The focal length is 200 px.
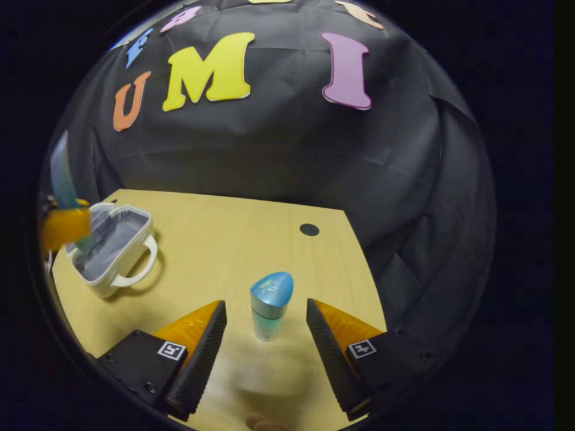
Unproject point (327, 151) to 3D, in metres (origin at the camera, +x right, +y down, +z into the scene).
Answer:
(0.134, -0.238, 0.605)

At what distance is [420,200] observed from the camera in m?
0.688

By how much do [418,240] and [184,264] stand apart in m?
0.903

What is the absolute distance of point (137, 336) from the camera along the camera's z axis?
0.180ft

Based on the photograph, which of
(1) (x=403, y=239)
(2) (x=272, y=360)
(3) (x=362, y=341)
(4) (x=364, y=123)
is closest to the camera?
(3) (x=362, y=341)

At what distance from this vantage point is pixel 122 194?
2.188 feet

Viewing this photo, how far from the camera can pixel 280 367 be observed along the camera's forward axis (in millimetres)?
213

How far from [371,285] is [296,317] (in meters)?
0.196

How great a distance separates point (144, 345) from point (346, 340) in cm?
10.1

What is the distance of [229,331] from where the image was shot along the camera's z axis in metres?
0.262

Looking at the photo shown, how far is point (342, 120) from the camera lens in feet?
1.779

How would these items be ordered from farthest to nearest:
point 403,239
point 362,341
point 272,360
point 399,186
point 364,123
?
point 403,239 → point 399,186 → point 364,123 → point 272,360 → point 362,341

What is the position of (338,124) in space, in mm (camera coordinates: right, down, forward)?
(167, -326, 551)

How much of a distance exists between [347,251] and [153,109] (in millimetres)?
876

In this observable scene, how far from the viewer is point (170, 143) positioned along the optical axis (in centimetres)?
60.4

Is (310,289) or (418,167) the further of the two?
(418,167)

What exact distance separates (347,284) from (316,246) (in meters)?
0.142

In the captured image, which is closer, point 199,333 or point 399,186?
point 199,333

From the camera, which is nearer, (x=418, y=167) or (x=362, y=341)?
(x=362, y=341)

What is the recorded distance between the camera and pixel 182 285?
32.9 centimetres

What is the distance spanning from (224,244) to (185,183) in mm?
411

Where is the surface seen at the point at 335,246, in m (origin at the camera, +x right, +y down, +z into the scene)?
(0.128, 0.089, 0.506)

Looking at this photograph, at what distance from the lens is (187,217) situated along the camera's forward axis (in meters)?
0.554
